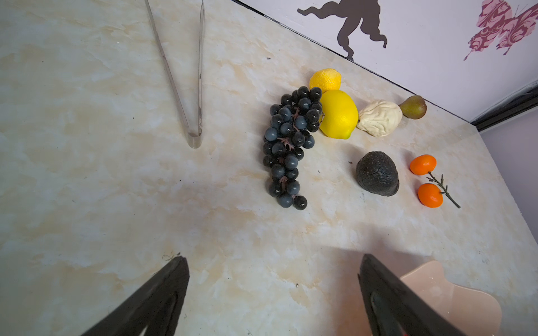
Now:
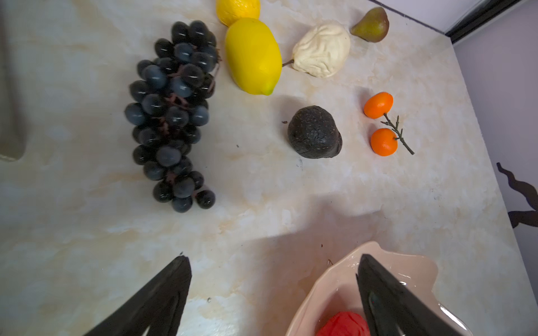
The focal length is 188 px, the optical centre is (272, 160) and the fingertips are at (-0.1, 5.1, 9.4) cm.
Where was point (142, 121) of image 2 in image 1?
[274, 138]
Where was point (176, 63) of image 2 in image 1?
[295, 109]
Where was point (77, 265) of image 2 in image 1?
[218, 225]
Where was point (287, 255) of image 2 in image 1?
[354, 269]
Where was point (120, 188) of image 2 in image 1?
[246, 180]
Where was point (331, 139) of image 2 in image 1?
[395, 177]
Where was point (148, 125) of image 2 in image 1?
[278, 141]
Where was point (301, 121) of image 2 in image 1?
[372, 160]
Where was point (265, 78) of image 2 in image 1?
[346, 127]
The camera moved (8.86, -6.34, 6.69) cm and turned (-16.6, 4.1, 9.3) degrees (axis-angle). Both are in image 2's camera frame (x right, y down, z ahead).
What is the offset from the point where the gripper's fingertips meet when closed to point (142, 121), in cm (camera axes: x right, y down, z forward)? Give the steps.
In image 1: (274, 138)
Lens distortion: small
Without the rotation = (274, 138) rotated by (16.6, -4.1, -9.3) degrees = (252, 80)
Shift in x = 252 − 142 = 110 px
Pixels from centre = 252 − 272 = -20 px
Depth = (focal length × move right − pixels from centre × move ahead) / shift = (188 × 8.86 − (-20) × 6.69) / 110 = (1665.68 − (-133.8)) / 110 = 1799.48 / 110 = 16.4 cm
Right of the camera ≈ -11.4 cm
Down from the camera ≈ -3.2 cm
From the fingertips = (right, down, depth) − fingertips = (-11.4, -3.2, 16.4) − (-0.1, 5.1, 9.4) = (-11.3, -8.3, 7.0) cm
Would closing now pinch that exact spot? no
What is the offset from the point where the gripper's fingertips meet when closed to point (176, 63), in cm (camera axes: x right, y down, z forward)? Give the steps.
In image 1: (295, 109)
Lens distortion: small
Without the rotation = (295, 109) rotated by (16.6, -4.1, -9.3) degrees = (269, 42)
Shift in x = 269 − 176 = 93 px
Pixels from centre = 269 − 272 = -3 px
Depth = (focal length × move right − pixels from centre × move ahead) / shift = (188 × 8.86 − (-3) × 6.69) / 93 = (1665.68 − (-20.07)) / 93 = 1685.75 / 93 = 18.1 cm
Right of the camera ≈ -9.2 cm
Down from the camera ≈ -8.8 cm
From the fingertips = (right, down, depth) − fingertips = (-9.2, -8.8, 18.1) − (-0.1, 5.1, 9.4) = (-9.1, -13.9, 8.7) cm
Would closing now pinch that exact spot? no
